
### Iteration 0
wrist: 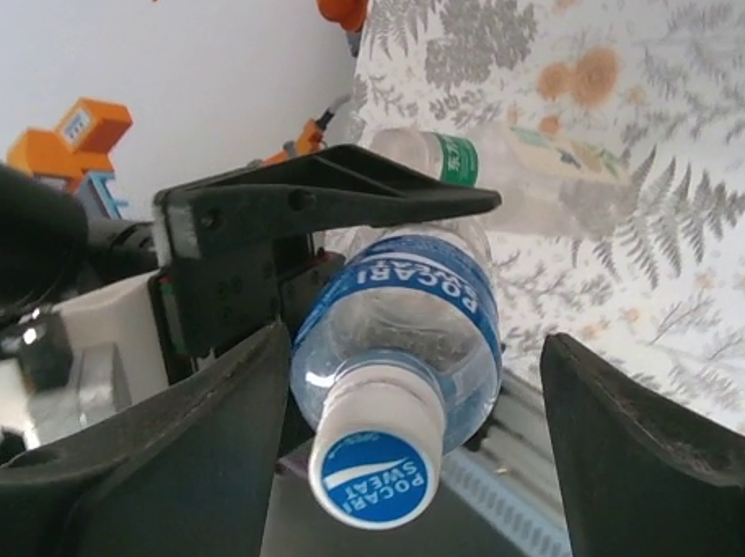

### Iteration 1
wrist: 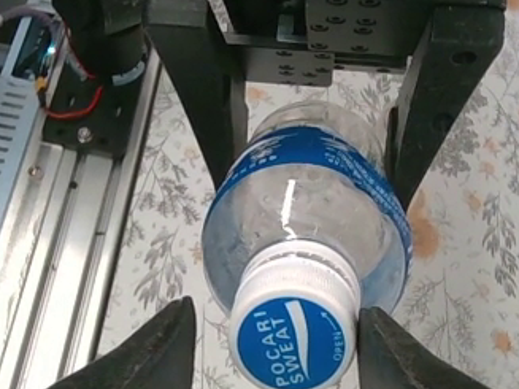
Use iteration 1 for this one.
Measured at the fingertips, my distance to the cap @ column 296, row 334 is 0.4 inches.
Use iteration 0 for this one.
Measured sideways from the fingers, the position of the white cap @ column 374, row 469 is 0.3 inches left.
